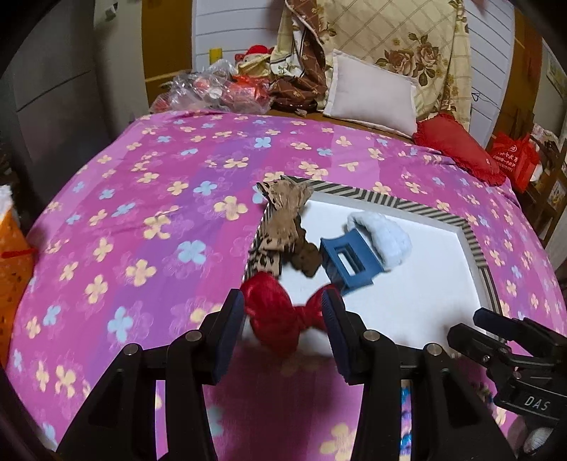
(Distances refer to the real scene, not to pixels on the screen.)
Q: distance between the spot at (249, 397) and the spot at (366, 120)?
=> Around 0.893 m.
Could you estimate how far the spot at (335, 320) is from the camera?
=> 0.093 m, roughly.
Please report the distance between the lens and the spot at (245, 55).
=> 0.728 m or so.
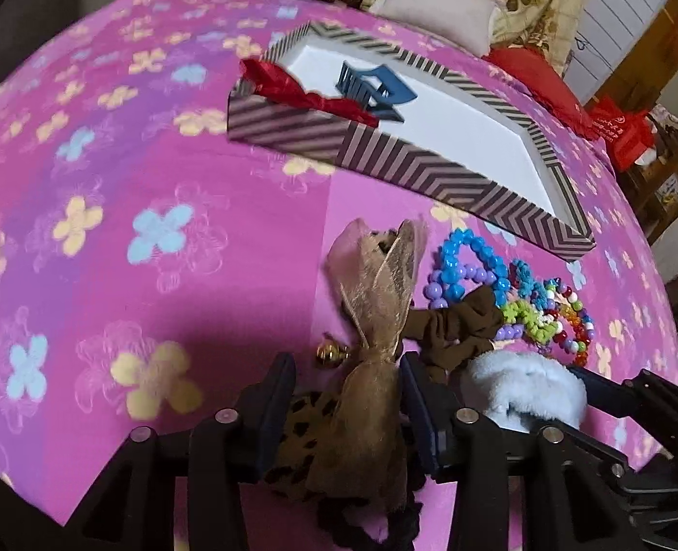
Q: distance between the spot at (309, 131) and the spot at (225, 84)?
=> Around 0.126 m.
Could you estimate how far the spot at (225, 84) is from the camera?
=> 0.213 m, roughly.
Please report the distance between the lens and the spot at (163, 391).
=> 0.106 m or so.
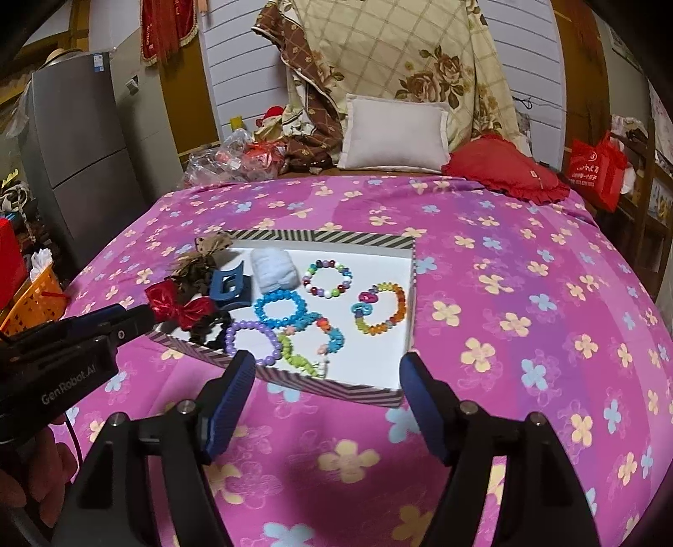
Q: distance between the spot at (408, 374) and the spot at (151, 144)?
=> Around 1.911 m.
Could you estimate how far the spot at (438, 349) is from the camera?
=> 0.239 m, roughly.
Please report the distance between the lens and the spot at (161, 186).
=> 1.436 m or so.
